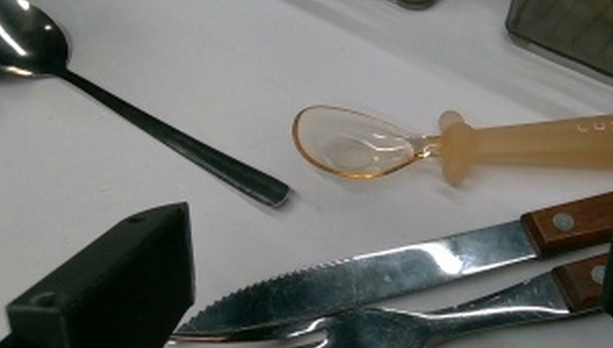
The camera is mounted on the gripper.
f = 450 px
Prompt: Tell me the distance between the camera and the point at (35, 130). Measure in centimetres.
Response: 19.2 cm

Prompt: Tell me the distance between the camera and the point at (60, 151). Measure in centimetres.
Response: 18.2 cm

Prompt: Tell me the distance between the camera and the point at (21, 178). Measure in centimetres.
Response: 17.6 cm

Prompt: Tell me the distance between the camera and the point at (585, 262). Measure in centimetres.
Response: 11.5 cm

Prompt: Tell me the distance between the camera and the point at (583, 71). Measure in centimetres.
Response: 16.9 cm

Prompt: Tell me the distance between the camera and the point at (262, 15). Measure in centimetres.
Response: 22.1 cm

